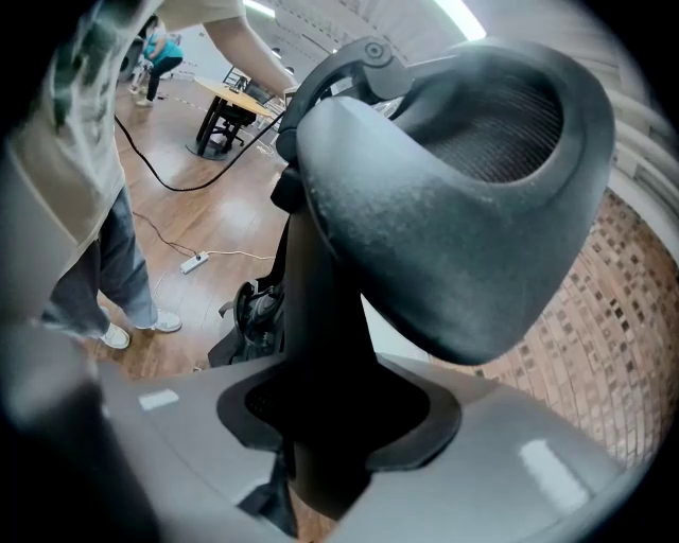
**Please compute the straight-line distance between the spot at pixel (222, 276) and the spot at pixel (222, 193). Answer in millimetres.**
934 mm

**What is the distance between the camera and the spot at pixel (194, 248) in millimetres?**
871 mm

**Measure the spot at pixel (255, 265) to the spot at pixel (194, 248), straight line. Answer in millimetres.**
469 mm

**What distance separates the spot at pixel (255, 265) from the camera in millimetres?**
1201 mm

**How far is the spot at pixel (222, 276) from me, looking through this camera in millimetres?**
952 mm

